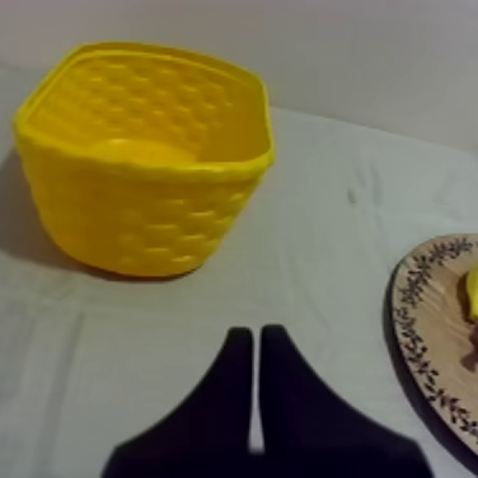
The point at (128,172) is 10.8 centimetres above the table.
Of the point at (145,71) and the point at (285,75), the point at (285,75) is lower.
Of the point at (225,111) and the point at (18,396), the point at (18,396) is lower.
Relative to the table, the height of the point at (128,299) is 0.0 centimetres.
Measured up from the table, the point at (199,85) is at 7.9 centimetres.
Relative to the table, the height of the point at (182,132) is 2.4 centimetres.
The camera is 28.1 centimetres above the table.
